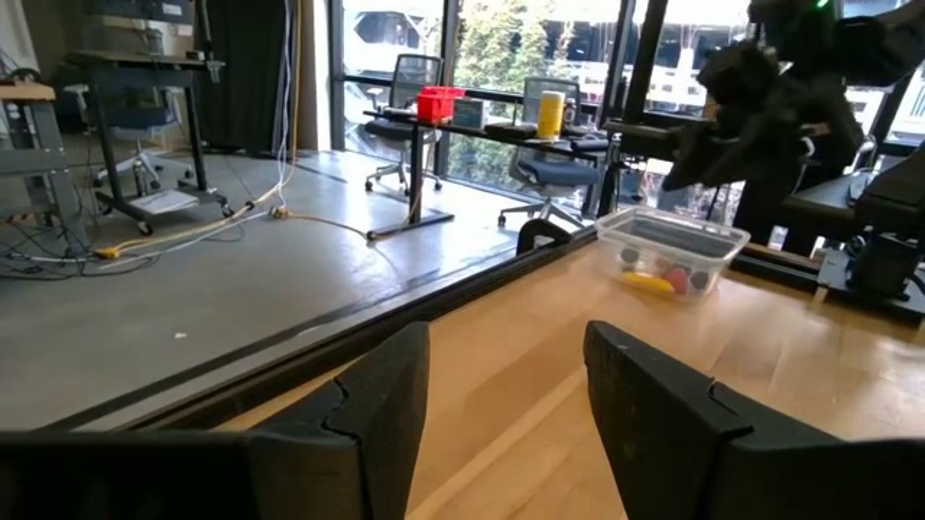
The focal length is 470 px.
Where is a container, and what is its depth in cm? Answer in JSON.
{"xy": [669, 252], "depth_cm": 56.0}
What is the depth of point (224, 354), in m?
1.767
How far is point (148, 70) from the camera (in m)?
2.671
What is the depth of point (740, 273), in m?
0.679
